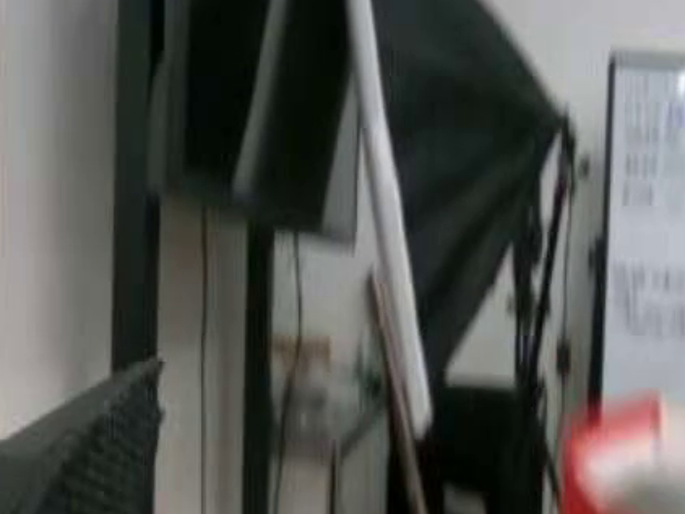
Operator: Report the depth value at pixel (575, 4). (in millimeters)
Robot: Looks like 2720 mm.
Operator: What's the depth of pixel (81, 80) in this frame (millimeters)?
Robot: 973 mm.
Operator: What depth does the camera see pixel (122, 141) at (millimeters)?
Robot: 929 mm, roughly.
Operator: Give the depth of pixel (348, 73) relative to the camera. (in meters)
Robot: Looks like 1.493 m.
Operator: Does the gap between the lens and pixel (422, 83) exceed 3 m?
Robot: No.
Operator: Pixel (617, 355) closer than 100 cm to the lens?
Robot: No.
